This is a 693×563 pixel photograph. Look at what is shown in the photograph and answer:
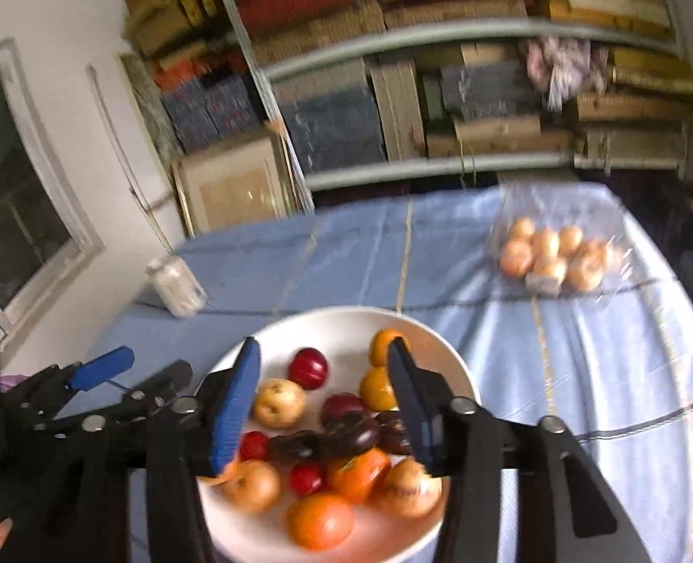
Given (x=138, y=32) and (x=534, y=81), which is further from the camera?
(x=138, y=32)

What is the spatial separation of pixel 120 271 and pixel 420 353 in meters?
1.419

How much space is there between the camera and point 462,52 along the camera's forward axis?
2.841 ft

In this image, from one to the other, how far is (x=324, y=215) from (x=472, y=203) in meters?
0.259

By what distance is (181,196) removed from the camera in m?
1.371

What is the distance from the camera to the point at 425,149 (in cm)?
116.2

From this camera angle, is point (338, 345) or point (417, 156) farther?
point (417, 156)

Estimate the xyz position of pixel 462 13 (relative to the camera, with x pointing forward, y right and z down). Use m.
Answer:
(0.735, 0.422, -0.902)

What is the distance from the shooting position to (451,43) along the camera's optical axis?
0.888 meters

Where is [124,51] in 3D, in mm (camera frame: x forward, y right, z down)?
(980, -1104, -1164)

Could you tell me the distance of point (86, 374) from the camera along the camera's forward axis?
0.519 ft

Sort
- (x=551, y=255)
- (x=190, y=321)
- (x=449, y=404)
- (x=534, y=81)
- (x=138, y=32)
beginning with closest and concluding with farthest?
(x=449, y=404) → (x=551, y=255) → (x=190, y=321) → (x=534, y=81) → (x=138, y=32)

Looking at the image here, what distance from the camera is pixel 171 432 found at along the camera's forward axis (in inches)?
2.50

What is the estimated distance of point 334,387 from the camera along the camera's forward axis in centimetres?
28.7

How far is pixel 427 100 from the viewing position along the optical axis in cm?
108.8

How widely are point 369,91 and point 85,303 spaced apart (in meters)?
1.450

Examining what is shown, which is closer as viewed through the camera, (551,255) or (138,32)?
(551,255)

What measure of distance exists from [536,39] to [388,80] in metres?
0.630

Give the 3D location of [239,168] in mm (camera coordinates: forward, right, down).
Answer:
(1251, -459, -488)

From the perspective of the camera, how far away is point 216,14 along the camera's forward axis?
0.942 meters

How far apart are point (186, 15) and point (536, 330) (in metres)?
1.673

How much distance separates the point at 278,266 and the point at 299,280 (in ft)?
0.198

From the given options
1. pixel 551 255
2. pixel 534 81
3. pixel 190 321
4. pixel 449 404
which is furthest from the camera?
pixel 534 81
